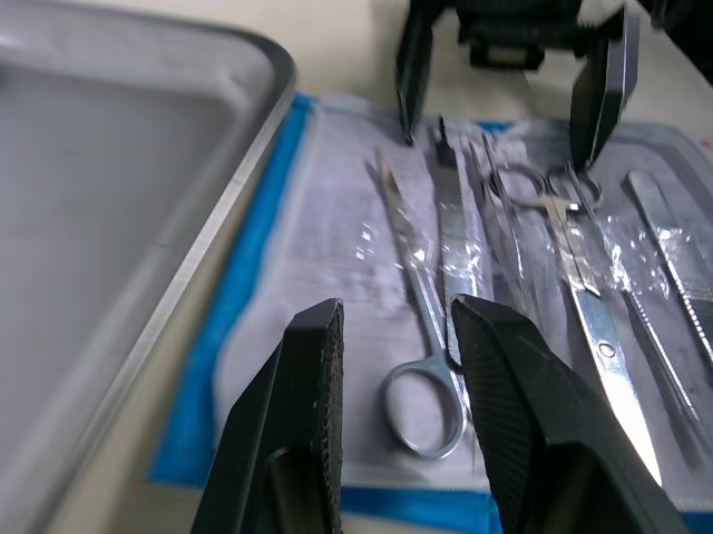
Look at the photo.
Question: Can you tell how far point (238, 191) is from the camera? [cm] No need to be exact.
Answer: 17

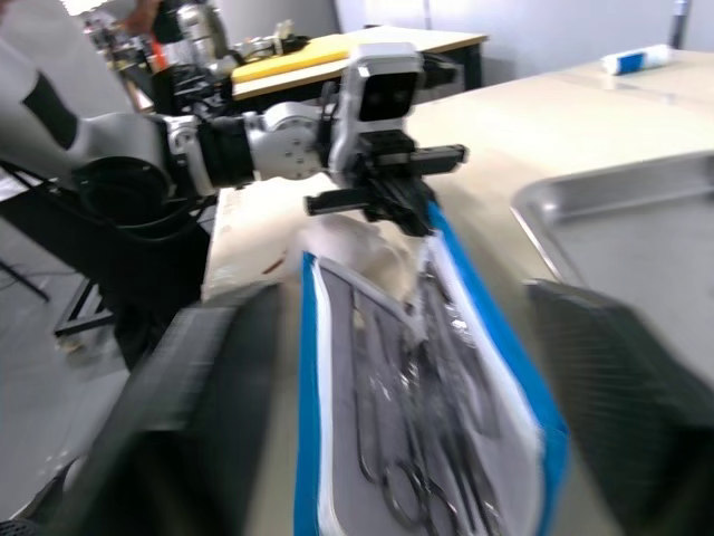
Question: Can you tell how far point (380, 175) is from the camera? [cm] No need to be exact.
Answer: 30

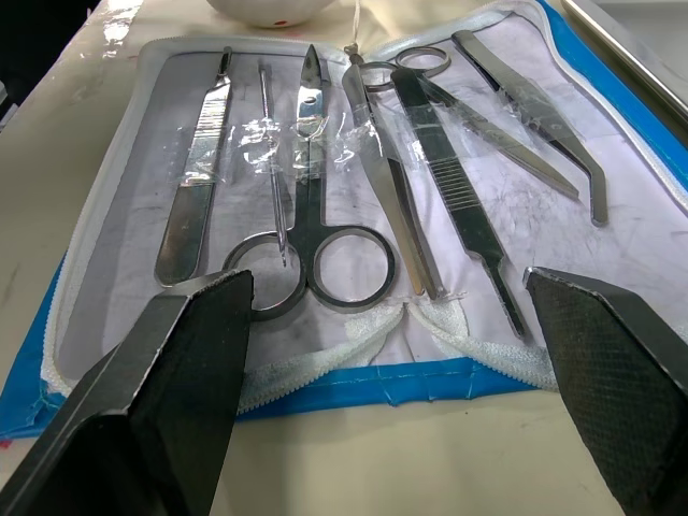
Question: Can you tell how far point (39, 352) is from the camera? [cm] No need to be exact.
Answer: 9

